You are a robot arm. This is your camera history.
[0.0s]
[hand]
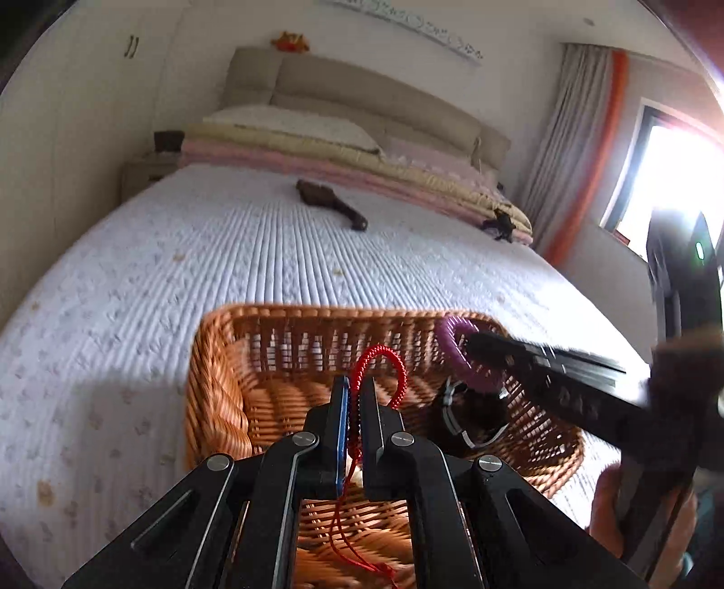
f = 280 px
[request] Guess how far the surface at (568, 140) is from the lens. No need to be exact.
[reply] 139 cm.
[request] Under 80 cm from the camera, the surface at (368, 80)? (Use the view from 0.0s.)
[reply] No.
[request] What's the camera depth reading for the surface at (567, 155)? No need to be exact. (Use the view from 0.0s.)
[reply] 144 cm.
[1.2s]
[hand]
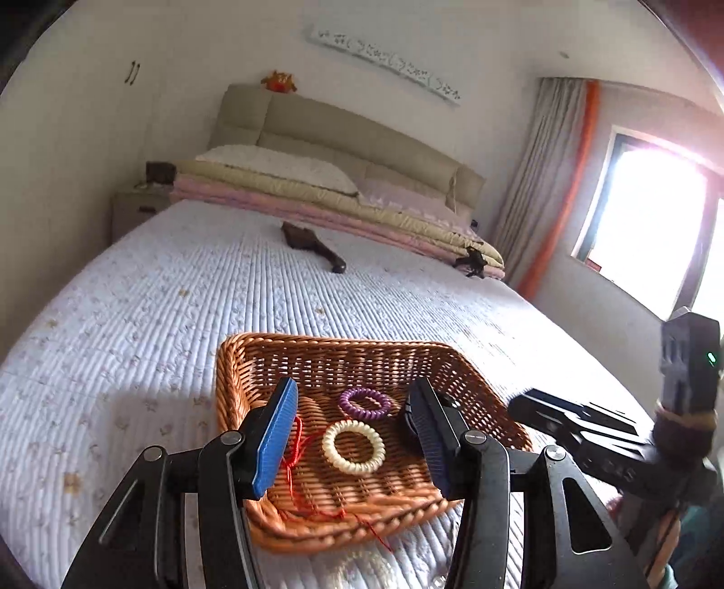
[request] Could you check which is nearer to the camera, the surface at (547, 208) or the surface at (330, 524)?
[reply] The surface at (330, 524).
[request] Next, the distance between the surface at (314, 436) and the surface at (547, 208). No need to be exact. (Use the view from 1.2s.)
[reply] 233 cm.
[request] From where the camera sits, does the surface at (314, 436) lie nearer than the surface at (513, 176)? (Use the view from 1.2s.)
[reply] Yes.
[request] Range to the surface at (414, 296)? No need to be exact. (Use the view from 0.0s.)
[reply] 41 cm.
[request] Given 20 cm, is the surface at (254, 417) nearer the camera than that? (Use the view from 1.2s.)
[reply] Yes.
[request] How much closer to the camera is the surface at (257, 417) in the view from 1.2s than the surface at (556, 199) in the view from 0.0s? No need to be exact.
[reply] 151 cm.
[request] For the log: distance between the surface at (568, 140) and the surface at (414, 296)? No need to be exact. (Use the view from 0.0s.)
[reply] 227 cm.
